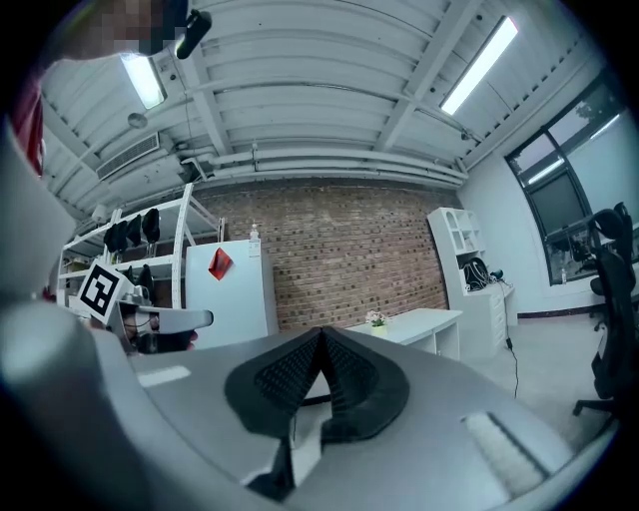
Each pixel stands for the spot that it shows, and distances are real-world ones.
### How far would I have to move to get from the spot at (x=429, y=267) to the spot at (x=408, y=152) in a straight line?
1.71 m

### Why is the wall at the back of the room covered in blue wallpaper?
The back wall isn't covered in blue wallpaper; it is bare brown brick.

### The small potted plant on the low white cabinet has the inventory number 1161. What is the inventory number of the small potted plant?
The inventory number of the small potted plant is 1161.

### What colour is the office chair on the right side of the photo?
Black

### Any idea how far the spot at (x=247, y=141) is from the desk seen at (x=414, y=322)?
2.59 m

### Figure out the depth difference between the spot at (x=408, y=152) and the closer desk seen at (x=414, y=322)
0.73 m

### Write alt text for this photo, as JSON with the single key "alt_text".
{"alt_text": "Wide fisheye view from a gripper of a room with white furniture, a brick wall and strip lights on a white ceiling"}

